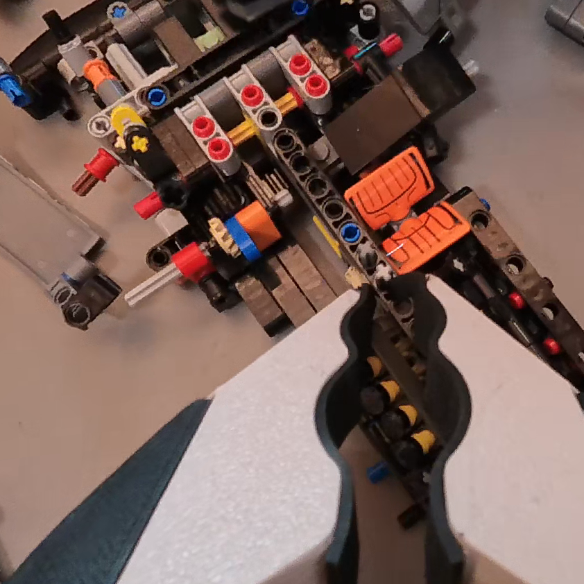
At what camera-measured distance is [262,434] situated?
0.287ft

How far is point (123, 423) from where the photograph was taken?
7.28 inches

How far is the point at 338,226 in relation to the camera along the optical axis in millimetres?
156

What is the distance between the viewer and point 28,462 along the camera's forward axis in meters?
0.187

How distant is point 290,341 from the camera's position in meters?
0.111

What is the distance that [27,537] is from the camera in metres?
0.181

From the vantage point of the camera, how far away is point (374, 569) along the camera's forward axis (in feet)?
0.518
